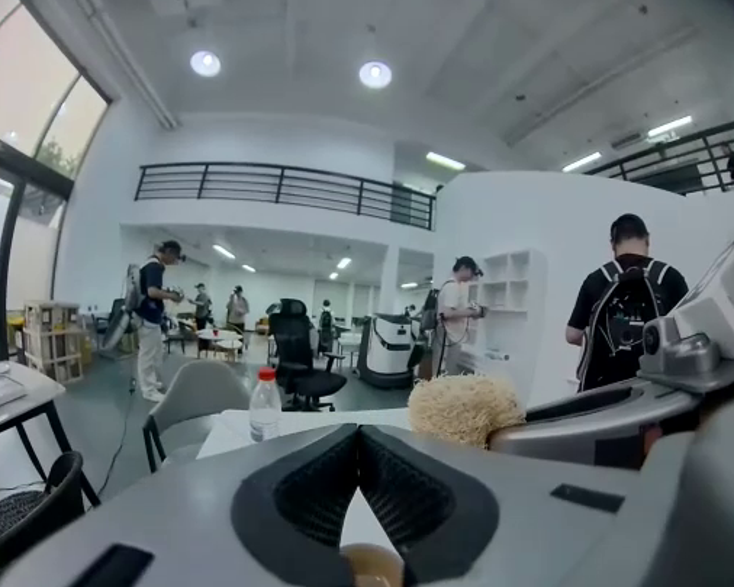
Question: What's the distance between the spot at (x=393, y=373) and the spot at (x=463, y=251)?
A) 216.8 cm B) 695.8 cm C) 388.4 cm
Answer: A

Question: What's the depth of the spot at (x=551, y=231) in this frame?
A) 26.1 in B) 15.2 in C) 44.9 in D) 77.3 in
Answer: D

